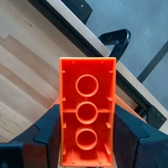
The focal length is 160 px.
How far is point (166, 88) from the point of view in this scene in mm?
1565

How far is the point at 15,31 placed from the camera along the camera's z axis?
0.949 ft

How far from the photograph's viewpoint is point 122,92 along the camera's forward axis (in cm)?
37.9

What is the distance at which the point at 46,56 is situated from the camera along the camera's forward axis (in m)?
0.316

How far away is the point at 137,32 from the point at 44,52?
1.233 m

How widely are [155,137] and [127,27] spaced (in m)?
1.398

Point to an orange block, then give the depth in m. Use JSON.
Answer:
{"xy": [87, 112], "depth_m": 0.092}

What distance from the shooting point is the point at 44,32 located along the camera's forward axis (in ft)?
1.006

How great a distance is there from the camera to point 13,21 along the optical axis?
0.935 feet

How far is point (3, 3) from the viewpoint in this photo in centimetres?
27.4

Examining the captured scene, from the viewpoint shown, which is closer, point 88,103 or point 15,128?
point 88,103

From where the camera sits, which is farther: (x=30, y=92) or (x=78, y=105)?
(x=30, y=92)

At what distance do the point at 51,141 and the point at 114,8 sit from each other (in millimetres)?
1374

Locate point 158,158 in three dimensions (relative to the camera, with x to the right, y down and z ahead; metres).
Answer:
(0.024, 0.024, 0.053)

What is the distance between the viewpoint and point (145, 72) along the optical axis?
1459 millimetres

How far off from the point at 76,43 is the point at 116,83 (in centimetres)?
12.8

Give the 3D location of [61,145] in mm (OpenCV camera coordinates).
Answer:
(-14, 37, 92)

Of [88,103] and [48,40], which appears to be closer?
[88,103]
